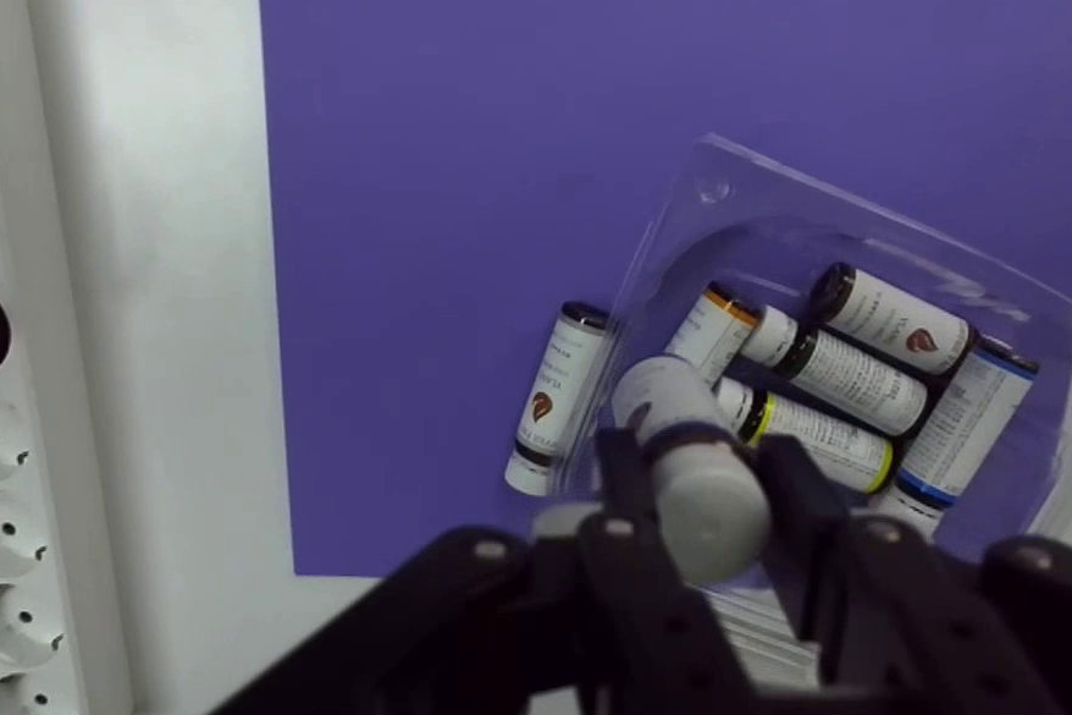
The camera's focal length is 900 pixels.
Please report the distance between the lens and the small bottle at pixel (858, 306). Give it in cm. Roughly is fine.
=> 34 cm.
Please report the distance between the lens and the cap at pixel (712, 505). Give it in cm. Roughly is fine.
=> 16 cm.
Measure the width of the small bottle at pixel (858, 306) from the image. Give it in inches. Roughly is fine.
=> 1 in.
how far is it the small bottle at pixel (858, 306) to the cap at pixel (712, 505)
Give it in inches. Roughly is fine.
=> 8 in.
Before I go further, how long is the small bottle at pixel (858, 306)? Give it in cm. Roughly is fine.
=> 6 cm.
